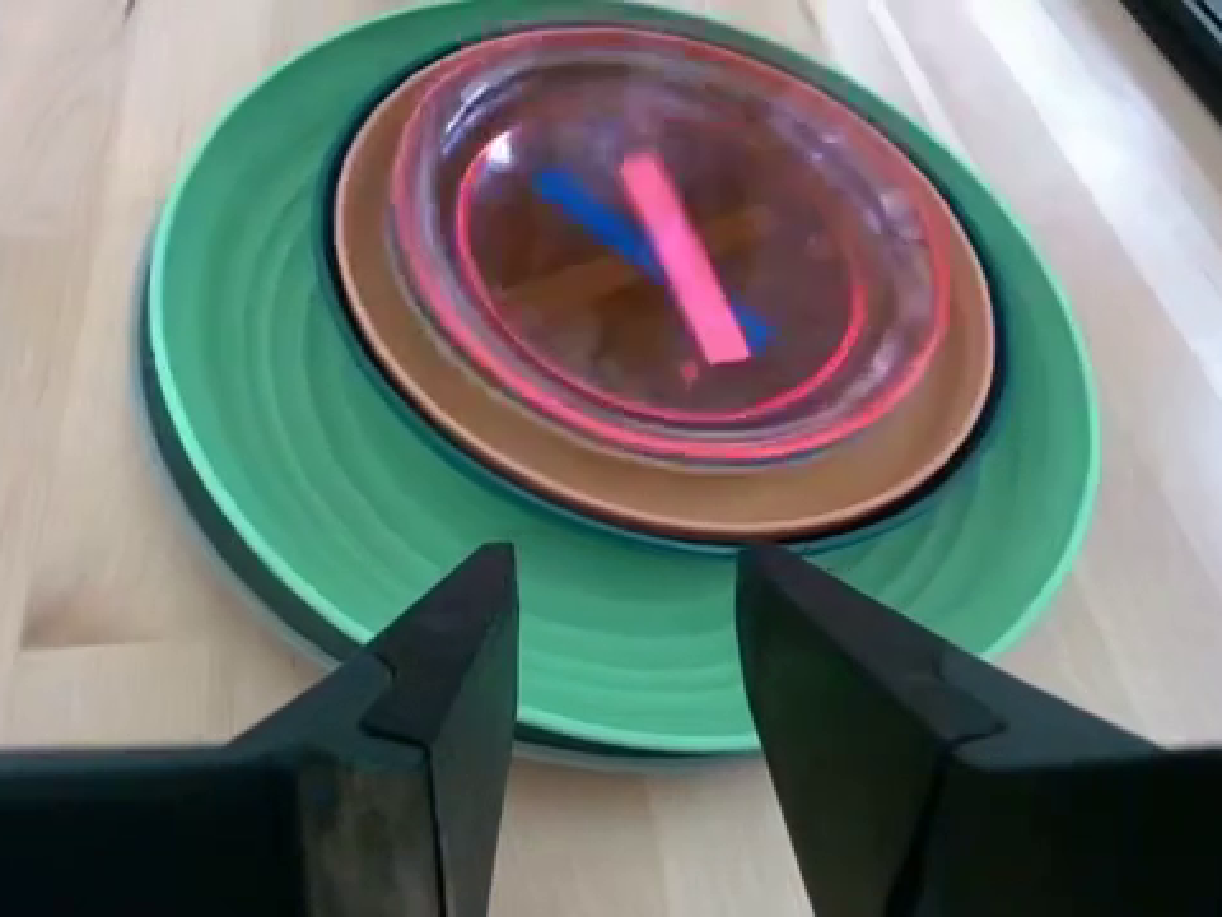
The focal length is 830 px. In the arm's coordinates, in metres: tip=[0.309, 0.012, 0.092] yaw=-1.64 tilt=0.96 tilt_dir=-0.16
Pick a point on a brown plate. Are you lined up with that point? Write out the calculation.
Brown plate: pixel (492, 421)
Where the gripper would land if it went straight down: (554, 732)
Error right in the picture ~ -0.015 m
Error up in the picture ~ 0.070 m
Picture right, in the arm's axes = (cos(yaw), sin(yaw)) = (cos(-1.64), sin(-1.64)) = (-0.069, -0.998)
Picture up, in the arm's axes = (-sin(yaw), cos(yaw)) = (0.998, -0.069)
Move = error right * picture right + error up * picture up = -0.015 * (-0.069, -0.998) + 0.070 * (0.998, -0.069) = (0.071, 0.010) m
Target = tip + move = (0.309, 0.012) + (0.071, 0.010) = (0.380, 0.022) m
Distance to move = sqrt(0.071**2 + 0.010**2) = 0.072 m
Lined up (within 0.02 m)? 0.072 >= 0.02, so no
